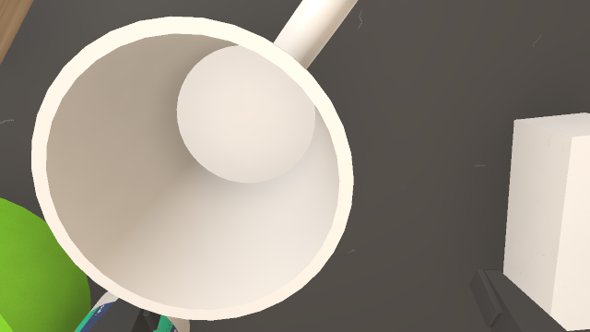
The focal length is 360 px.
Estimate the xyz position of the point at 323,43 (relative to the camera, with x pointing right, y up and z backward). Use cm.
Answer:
(0.6, 2.8, -8.3)

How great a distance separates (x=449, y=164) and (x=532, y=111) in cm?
4.3

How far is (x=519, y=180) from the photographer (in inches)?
6.61

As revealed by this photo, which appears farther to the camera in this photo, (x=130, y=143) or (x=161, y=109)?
(x=161, y=109)

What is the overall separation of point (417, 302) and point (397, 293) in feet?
0.04

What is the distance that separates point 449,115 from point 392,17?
0.167ft

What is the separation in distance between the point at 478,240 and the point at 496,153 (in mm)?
46

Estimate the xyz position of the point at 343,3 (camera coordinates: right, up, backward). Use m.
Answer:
(0.010, 0.035, -0.078)

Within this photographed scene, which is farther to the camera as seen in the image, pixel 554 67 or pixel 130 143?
pixel 554 67

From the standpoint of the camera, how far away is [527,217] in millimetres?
164

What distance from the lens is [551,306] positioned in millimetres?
154

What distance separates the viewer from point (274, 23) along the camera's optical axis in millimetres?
155

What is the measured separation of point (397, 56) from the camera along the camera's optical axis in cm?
15.9

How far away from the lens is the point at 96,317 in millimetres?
168

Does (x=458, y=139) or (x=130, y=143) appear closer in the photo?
(x=130, y=143)

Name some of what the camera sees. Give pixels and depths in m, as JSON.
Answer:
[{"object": "block", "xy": [551, 216], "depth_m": 0.148}, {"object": "mug", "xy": [196, 162], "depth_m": 0.167}]

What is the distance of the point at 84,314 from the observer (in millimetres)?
190

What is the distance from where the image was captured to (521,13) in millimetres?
154
